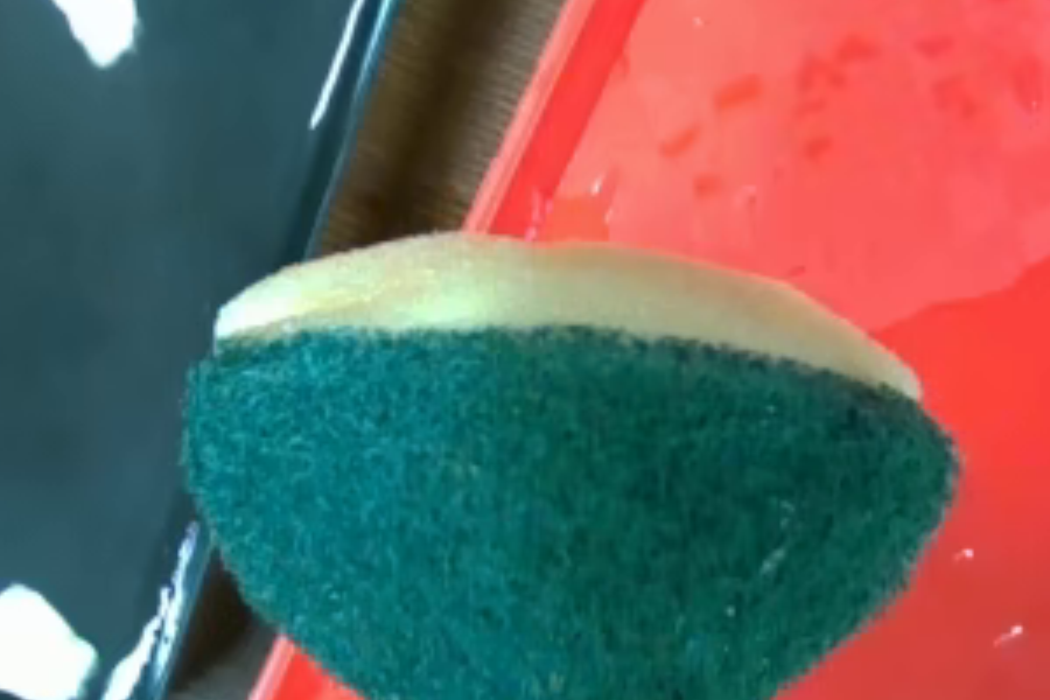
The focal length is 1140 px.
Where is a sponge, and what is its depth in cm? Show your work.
Pixel: (572, 470)
Edges: (358, 688), (714, 274)
Apparent span = sqrt((714 - 358)^2 + (688 - 274)^2) = 546 px
True span ≈ 3.7 cm
Distance from the camera = focal length * true span / apparent span = 1140 * 3.7 / 546 = 7.7 cm
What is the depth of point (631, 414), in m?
0.071
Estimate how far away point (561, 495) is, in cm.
7.1
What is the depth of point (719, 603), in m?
0.075
